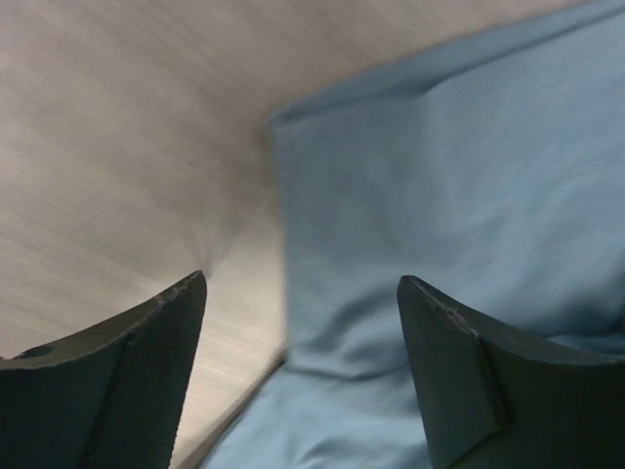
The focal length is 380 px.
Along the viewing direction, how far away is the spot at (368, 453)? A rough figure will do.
23cm

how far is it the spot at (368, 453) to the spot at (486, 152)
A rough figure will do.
18cm

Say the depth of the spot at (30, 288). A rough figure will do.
14cm

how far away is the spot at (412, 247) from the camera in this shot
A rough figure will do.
16cm

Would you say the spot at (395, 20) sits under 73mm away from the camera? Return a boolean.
false

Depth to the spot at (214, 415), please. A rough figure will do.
19cm

